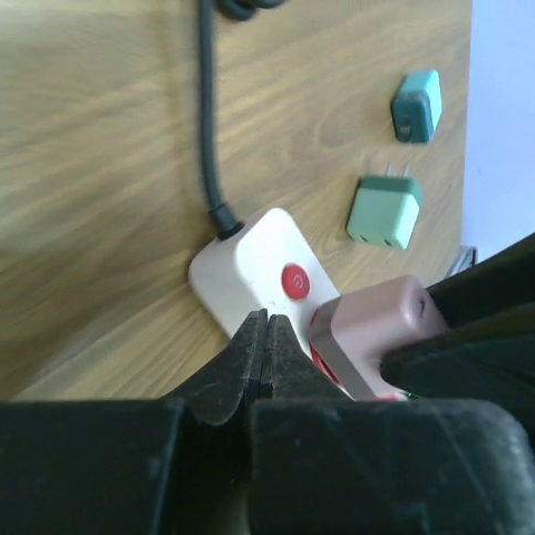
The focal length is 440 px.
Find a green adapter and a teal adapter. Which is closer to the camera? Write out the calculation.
Green adapter: at (385, 214), depth ≈ 29.3 cm
Teal adapter: at (417, 106), depth ≈ 33.0 cm
Compare the depths: 29.3 < 33.0
Answer: green adapter
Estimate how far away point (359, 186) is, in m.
0.314
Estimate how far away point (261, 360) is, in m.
0.102
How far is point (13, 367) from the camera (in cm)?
13.1
